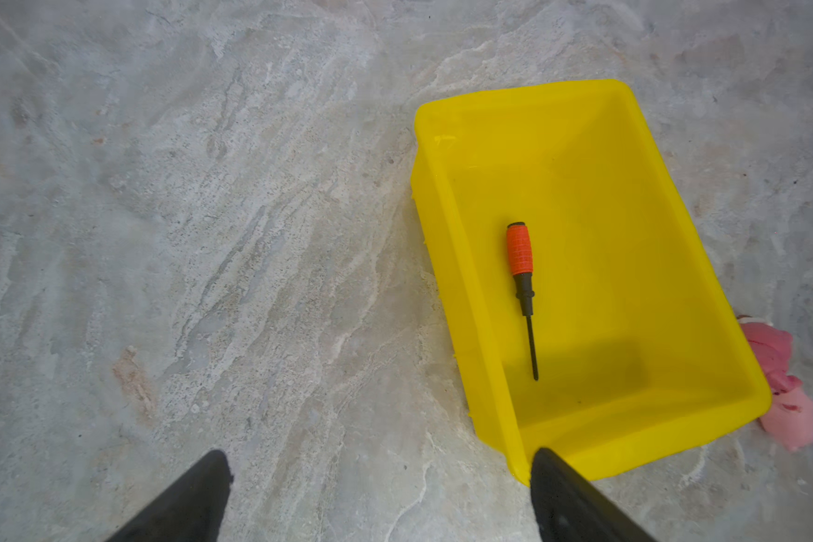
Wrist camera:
Relative to my fingers, the screwdriver is on my right.
The planar move that aligns the end effector with the bin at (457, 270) is 5 centimeters right and 1 centimeter up.
Measured along the approach axis, the fingertips are short of the screwdriver by 17 centimeters.
To be level with the bin, the gripper must still advance 12 centimeters.
